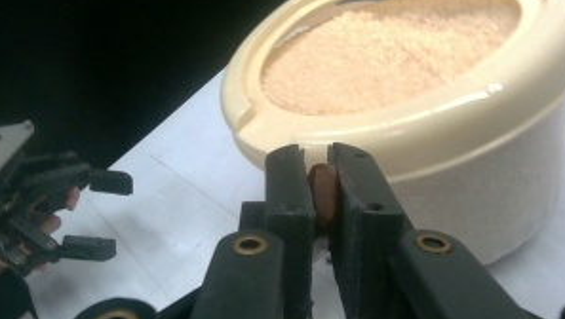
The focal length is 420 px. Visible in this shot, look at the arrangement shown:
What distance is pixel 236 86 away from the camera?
0.791 ft

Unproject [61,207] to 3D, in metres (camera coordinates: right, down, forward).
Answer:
(-0.214, 0.047, 0.398)

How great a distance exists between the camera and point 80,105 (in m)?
1.145

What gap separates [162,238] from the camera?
416mm

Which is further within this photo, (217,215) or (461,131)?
(217,215)

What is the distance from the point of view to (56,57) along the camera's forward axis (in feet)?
3.508

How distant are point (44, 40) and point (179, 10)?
1.273 ft

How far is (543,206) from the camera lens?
0.228m

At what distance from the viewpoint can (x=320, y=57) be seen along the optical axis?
259 mm

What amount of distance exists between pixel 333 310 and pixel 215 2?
1216mm

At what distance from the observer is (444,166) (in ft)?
0.548

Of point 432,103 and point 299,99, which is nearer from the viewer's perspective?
point 432,103

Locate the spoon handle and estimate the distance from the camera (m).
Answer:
(324, 192), 0.096 m

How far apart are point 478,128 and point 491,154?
2.8 centimetres

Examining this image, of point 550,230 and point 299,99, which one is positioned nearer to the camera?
point 299,99

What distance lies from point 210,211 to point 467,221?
0.263 meters

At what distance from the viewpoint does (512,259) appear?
258mm

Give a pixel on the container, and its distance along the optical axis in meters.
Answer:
(448, 107), 0.163 meters

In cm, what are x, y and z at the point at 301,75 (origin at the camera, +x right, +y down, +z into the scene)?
(1.1, -5.1, 24.8)
